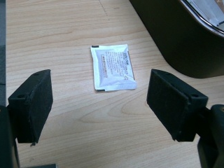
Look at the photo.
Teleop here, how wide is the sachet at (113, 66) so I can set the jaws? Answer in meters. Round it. 0.05
